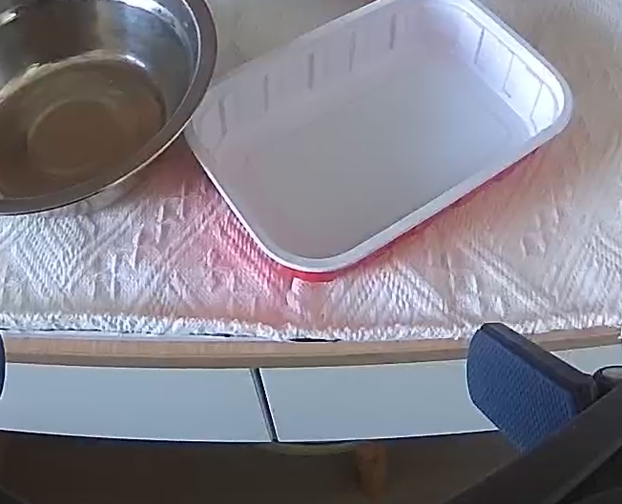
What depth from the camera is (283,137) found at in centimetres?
35.7

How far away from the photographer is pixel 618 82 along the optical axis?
1.211ft

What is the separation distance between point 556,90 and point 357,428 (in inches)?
7.85

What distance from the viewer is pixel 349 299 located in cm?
31.7

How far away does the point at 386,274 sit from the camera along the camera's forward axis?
1.053 feet

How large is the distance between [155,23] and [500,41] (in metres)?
0.185

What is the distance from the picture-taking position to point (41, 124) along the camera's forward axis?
37.0 cm

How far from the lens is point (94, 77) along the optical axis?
0.381 metres

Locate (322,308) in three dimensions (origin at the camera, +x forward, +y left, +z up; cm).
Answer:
(31.5, -0.5, -2.5)

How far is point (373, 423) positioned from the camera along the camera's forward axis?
362 mm

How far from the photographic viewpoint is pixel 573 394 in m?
0.101

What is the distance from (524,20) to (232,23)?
17.5 centimetres

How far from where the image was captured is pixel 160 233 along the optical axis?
0.335 meters

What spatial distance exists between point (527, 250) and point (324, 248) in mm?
96

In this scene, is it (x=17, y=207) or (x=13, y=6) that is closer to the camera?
(x=17, y=207)

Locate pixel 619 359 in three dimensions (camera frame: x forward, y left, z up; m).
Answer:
(0.308, -0.144, -0.053)

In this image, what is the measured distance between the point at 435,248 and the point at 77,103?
21.0 centimetres

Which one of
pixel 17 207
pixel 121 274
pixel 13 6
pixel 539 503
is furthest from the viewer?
pixel 13 6

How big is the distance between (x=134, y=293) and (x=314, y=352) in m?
0.087

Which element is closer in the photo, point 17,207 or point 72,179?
point 17,207

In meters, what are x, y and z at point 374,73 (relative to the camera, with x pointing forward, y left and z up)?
(0.375, -0.035, 0.095)

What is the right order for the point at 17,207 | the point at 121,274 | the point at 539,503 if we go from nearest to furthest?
the point at 539,503 → the point at 17,207 → the point at 121,274

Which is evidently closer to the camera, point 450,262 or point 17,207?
point 17,207
